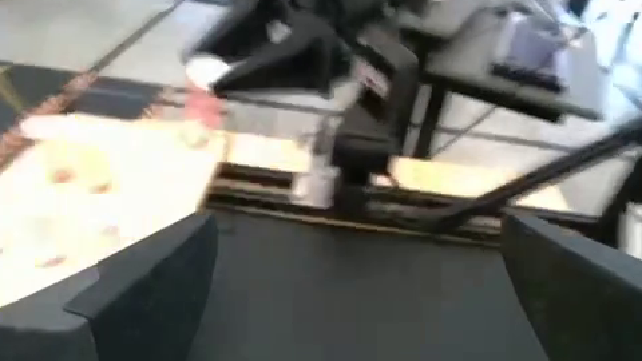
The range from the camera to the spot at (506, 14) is 1.22 m.
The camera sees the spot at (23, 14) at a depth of 3.04 m.
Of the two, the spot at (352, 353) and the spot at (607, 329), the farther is the spot at (352, 353).
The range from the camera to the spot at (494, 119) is 2.56 m.
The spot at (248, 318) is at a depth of 0.49 m.
